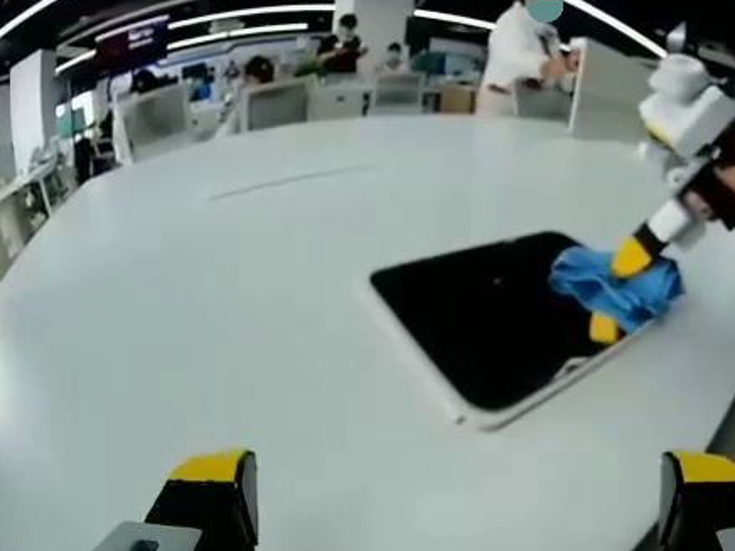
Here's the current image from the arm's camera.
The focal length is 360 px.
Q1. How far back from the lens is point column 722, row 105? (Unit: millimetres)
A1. About 129 mm.

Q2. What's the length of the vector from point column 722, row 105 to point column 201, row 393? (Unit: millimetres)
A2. About 397 mm.

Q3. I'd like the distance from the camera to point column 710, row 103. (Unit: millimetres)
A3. About 135 mm.

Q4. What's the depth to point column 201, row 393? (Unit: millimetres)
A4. About 203 mm.

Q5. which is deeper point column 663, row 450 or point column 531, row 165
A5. Point column 531, row 165.

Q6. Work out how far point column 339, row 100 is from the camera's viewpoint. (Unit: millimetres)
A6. About 2745 mm.

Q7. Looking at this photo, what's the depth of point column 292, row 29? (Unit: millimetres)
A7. About 5396 mm.

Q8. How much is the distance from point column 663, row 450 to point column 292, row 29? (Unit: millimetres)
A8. About 7214 mm.

